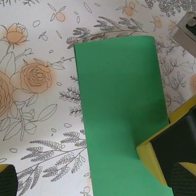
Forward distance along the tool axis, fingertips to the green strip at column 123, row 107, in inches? 4.1
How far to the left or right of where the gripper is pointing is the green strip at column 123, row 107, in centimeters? right by 2.9
